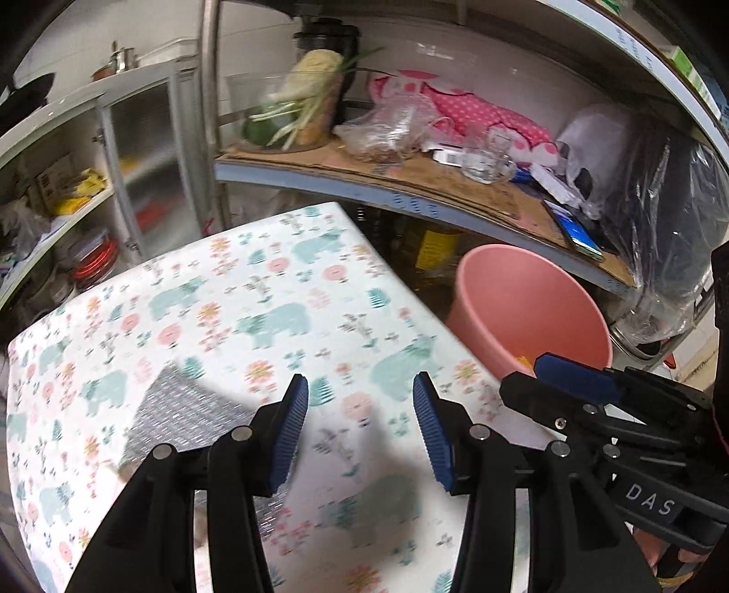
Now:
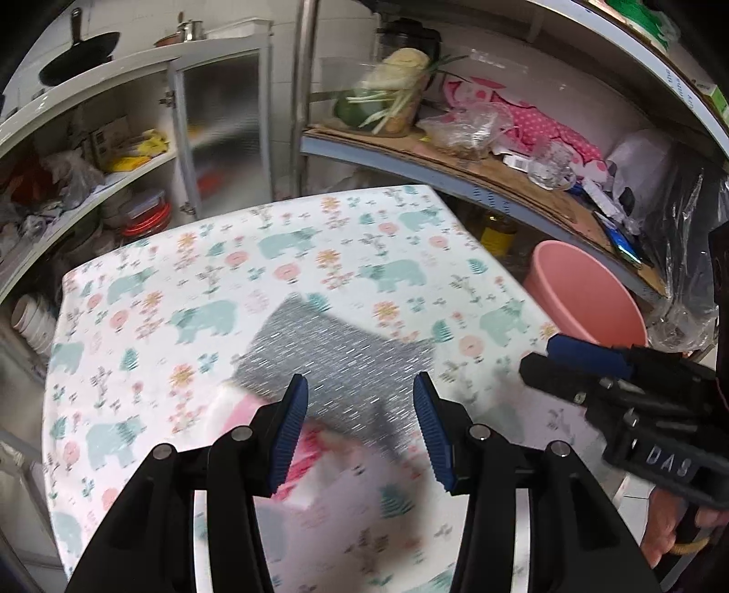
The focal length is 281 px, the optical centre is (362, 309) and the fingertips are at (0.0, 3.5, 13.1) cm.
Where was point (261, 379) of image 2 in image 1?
[142, 454]
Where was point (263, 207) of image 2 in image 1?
[155, 260]
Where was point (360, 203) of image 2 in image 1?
[252, 238]
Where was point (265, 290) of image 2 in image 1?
[150, 357]
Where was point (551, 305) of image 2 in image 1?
[475, 334]
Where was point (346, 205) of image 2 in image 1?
[237, 244]
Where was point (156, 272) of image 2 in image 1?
[71, 341]
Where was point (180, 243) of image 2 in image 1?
[88, 308]
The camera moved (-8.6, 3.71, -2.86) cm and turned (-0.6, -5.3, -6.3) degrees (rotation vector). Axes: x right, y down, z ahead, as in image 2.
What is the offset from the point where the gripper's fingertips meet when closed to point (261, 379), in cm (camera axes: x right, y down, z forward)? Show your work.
Match in image 1: (142, 454)
Lens distortion: too large to triangulate
Estimated depth: about 17.8 cm
Right of the camera: about -6.9 cm
Down from the camera: about 4.8 cm
From the fingertips = (right, down, depth) - fingertips = (-6.9, 4.8, 17.8) - (0.0, 3.5, 13.1) = (-6.9, 1.3, 4.7) cm
Between the fingers? no
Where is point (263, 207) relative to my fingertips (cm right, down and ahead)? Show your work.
Match in image 1: (155, 260)
Lens distortion: too large to triangulate
Estimated depth: about 30.1 cm
Right of the camera: about -11.8 cm
Down from the camera: about -12.0 cm
From the fingertips = (right, down, depth) - fingertips = (-11.8, -12.0, 30.1) - (0.0, 3.5, 13.1) = (-11.8, -15.5, 17.0) cm
Between the fingers? no
